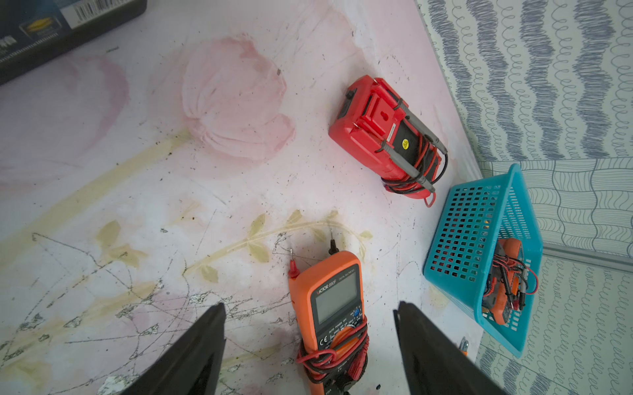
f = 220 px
Q: is the teal basket at column 469, row 239 on the gripper's right side
A: Yes
Q: How far do I need to slide sideways to line up with the red multimeter at column 383, row 137? Tell me briefly.
A: About 8.6 centimeters to the right, I think.
Q: Is the orange multimeter at column 336, row 300 less than 10 centimeters from where the fingers end?
A: No
Q: In image space from the wrist cam, does the gripper go up or down toward the red multimeter at column 383, row 137? Tell me briefly.
A: Needs to go up.
Q: How far forward must the end effector still travel before its fingertips draw level with the red multimeter at column 383, row 137? Tell me briefly.
A: Still 20.6 centimeters.
